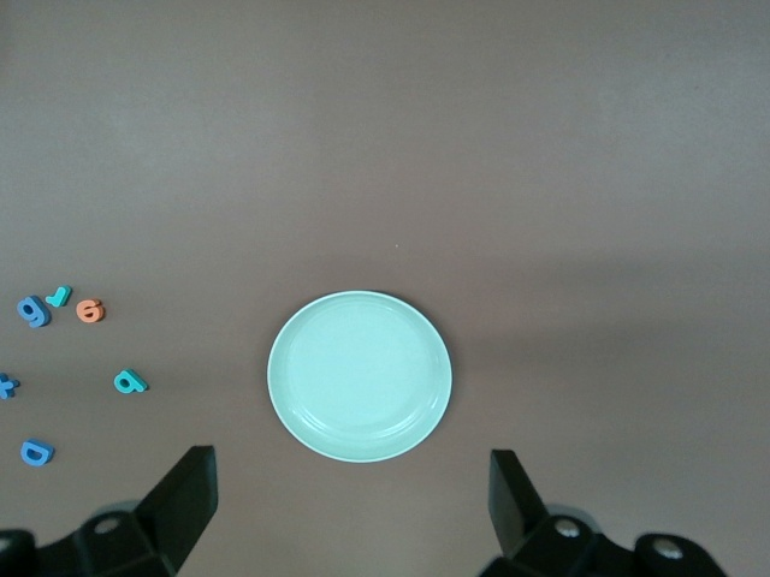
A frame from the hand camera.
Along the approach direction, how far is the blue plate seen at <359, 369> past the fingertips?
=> 0.351 m
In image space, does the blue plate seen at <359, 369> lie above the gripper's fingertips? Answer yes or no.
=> yes
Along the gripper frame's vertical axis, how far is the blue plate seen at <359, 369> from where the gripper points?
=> down: 0.070 m
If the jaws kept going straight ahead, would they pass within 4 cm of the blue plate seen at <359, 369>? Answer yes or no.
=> no
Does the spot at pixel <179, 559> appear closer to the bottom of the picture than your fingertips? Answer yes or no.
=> yes
